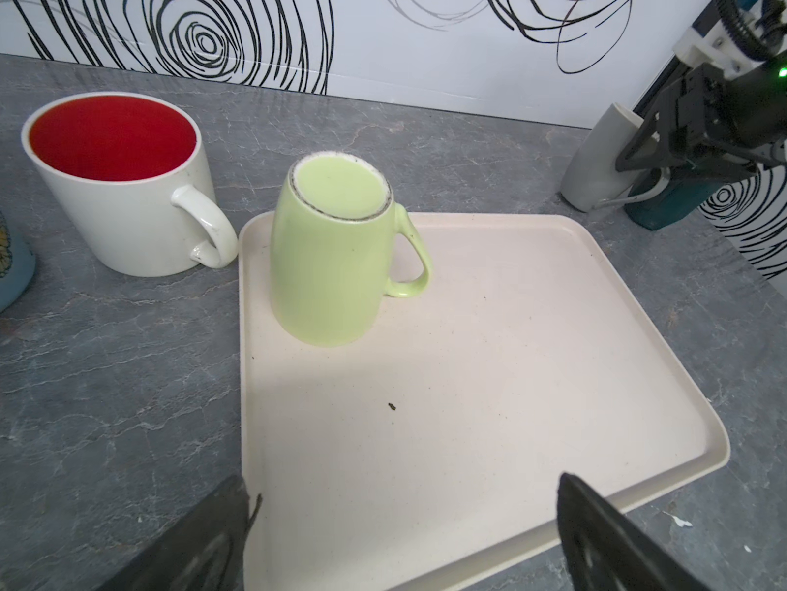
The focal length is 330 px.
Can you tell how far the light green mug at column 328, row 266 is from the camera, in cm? 18.7 cm.
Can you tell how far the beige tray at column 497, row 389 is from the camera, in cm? 26.2 cm.
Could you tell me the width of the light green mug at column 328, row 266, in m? 0.099 m.
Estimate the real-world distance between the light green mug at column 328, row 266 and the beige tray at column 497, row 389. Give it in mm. 162 mm.
